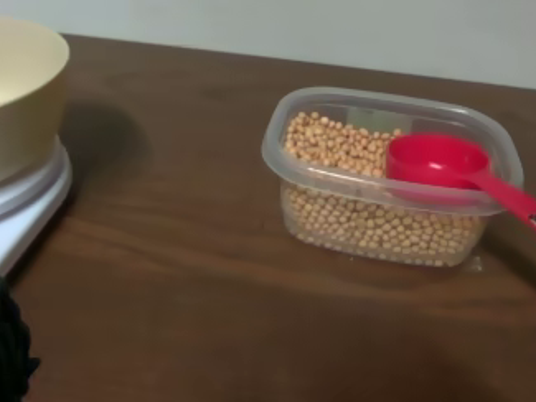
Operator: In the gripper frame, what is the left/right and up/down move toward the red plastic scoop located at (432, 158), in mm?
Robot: Right 102 millimetres, down 90 millimetres
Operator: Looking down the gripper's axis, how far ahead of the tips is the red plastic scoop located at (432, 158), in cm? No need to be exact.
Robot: Roughly 23 centimetres
